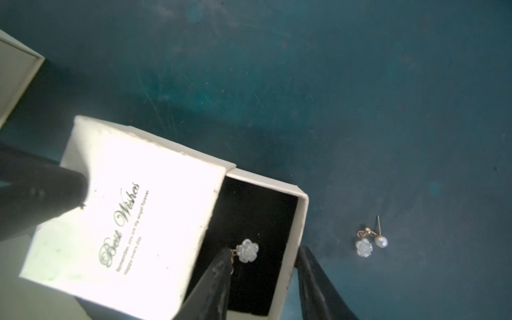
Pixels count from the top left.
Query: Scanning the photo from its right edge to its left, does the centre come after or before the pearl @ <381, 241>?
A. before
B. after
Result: B
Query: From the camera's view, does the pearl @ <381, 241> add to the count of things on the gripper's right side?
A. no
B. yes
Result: B
